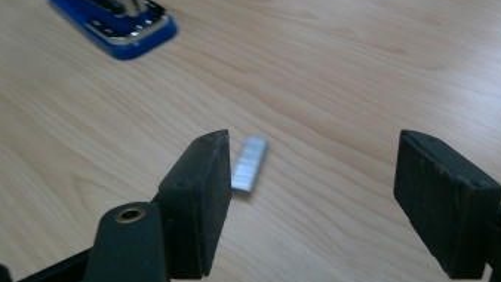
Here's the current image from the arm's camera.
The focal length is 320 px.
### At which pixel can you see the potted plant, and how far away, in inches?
Not in this picture

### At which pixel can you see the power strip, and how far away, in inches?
No power strip visible

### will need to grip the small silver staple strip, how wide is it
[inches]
Roughly 0.5 inches

